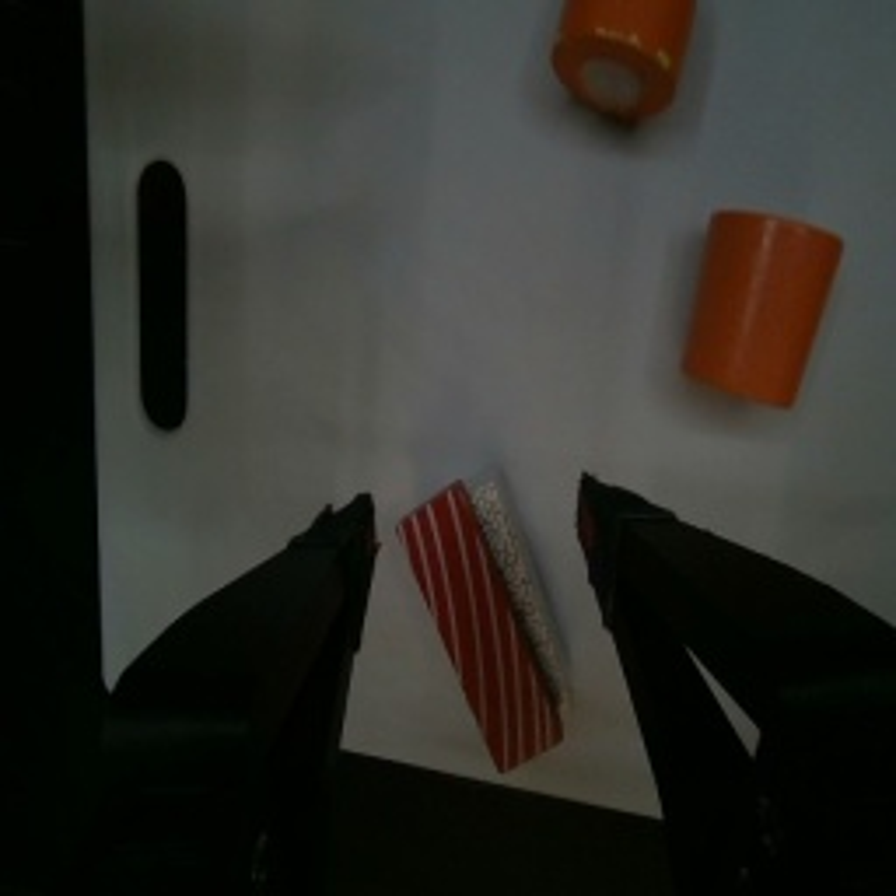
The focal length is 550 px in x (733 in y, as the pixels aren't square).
With the gripper opened to 2 inches, will the red-and-white striped block seen at (463, 593) fit between the fingers?
=> yes
What's the z-distance of the red-and-white striped block seen at (463, 593) from the camera? Use inches.
=> ~8 inches
